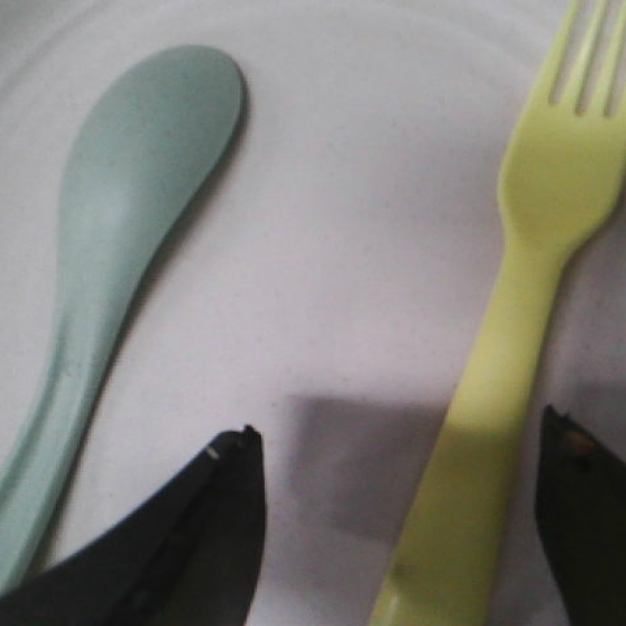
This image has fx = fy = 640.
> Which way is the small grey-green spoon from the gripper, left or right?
Left
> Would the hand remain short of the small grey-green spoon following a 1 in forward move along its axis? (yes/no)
Yes
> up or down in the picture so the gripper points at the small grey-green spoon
Up
